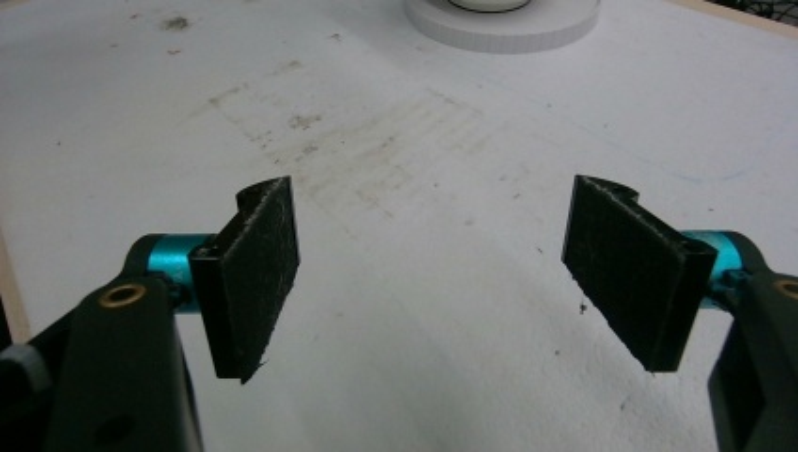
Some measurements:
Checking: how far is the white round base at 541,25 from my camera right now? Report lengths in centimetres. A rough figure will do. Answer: around 31 centimetres
